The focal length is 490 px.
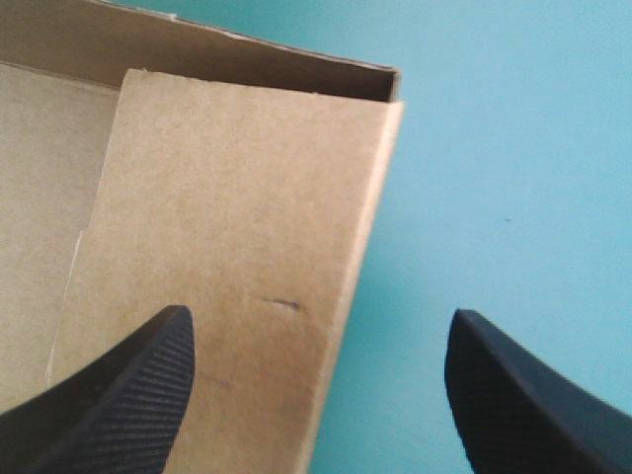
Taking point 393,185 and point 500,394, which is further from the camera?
point 393,185

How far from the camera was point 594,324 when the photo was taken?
0.24 m

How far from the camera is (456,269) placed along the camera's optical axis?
0.791ft

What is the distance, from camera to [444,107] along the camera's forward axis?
24.1cm

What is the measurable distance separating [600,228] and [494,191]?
0.175ft

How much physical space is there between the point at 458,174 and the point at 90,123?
0.600 feet

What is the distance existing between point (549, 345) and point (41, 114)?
0.27 m

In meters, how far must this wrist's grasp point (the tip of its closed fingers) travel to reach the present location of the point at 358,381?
0.13

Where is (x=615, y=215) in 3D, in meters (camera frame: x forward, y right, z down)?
(0.237, 0.145, 0.001)

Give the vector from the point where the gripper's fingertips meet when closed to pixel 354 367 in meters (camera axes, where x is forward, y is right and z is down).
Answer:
(0.121, 0.018, 0.044)

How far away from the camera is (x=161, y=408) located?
10.1 centimetres

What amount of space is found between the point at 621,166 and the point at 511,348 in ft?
0.60

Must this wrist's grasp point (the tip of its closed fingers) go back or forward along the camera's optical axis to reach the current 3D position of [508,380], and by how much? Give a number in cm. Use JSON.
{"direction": "back", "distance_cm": 3.4}

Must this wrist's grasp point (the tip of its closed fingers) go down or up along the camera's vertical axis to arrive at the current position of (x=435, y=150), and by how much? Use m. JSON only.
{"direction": "up", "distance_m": 0.064}

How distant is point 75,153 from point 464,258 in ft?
0.65

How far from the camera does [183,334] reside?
0.11 meters

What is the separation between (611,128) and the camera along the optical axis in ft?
0.78

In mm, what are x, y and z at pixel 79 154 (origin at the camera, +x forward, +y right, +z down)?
(242, -116, -29)

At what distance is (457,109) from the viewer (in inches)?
9.48

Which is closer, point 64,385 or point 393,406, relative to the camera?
point 64,385

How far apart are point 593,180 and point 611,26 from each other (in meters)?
0.07

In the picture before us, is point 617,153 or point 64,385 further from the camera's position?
point 617,153

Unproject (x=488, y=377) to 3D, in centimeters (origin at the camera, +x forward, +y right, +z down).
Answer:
(9.7, 3.4, 3.2)

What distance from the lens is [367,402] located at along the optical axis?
243 millimetres

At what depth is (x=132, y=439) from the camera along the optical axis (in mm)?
86
